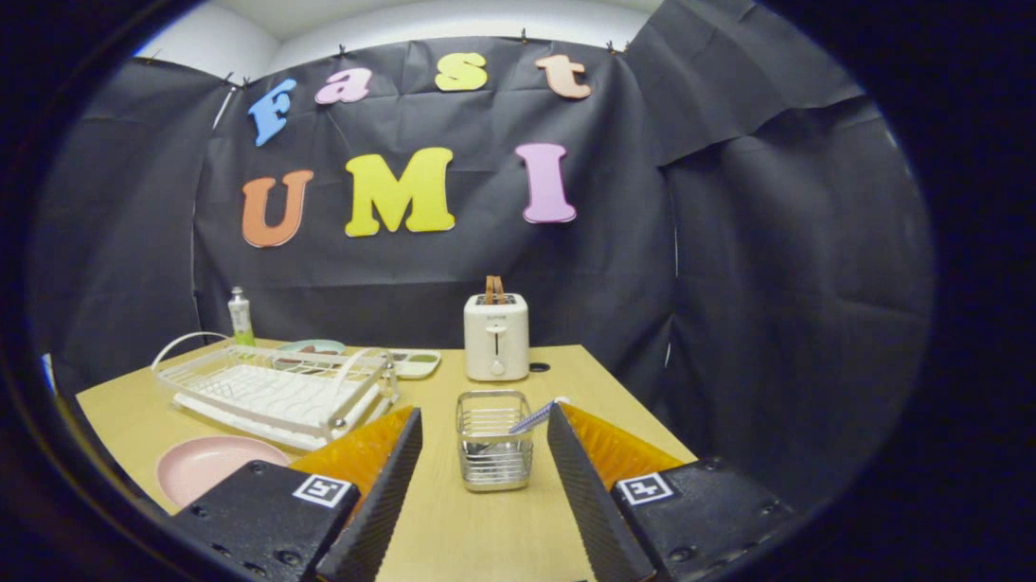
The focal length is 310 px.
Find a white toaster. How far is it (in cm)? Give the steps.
Pixel: (497, 322)
Edge pixels: (464, 337), (527, 337)
Size in pixels = 527 - 464 = 63 px
Real size ≈ 11.3 cm
Depth = focal length · real size / size in pixels = 310 · 11.3 / 63 = 55.6 cm
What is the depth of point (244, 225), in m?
0.804
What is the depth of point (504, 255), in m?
0.856
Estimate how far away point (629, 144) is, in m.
0.807
